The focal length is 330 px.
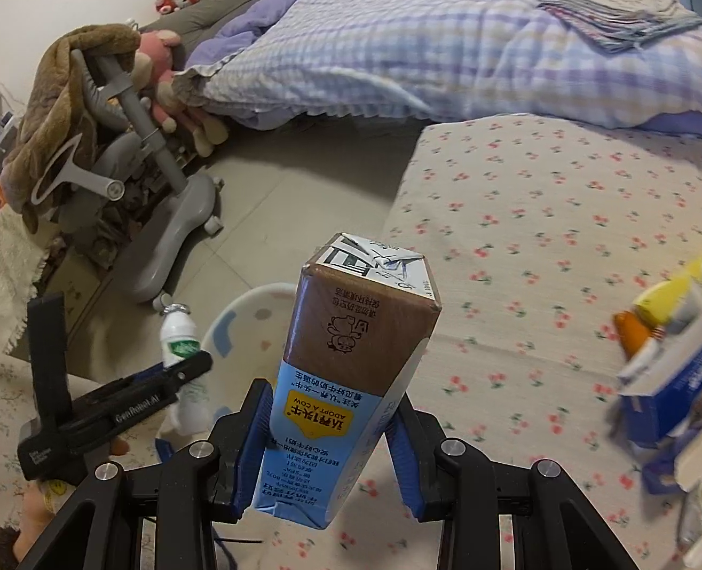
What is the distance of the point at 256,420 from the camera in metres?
0.086

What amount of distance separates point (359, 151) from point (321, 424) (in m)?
1.024

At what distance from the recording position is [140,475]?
0.200 ft

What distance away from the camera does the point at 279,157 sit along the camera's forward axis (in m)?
1.189

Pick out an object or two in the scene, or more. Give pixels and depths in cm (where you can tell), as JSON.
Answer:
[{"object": "checked purple quilt", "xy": [431, 34], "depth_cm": 41.7}, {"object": "grey wheeled chair", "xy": [165, 226], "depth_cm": 106.9}, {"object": "open blue box", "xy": [688, 381]}, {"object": "brown-and-blue milk carton", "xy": [352, 371], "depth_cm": 8.2}, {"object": "flowered cloth", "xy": [538, 226], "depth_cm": 26.3}]

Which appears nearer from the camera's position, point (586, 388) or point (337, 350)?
point (337, 350)

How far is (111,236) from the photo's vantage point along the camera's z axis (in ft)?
4.305

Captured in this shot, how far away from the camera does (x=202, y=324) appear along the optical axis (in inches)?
34.04

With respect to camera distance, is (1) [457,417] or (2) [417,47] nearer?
(1) [457,417]

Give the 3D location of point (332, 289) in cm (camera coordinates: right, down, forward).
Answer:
(-0.4, 0.1, 7.7)

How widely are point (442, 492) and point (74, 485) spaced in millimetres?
207

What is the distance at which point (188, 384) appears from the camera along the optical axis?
233 mm

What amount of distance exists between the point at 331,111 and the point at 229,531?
0.996 meters

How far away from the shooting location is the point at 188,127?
4.225 ft

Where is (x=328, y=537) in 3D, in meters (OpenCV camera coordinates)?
(-0.014, 0.192, 0.197)

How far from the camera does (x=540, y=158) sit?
0.985 feet

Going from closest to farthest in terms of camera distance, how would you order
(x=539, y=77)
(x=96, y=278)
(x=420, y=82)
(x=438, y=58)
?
(x=539, y=77) < (x=438, y=58) < (x=420, y=82) < (x=96, y=278)

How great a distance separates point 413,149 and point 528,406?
0.856 metres
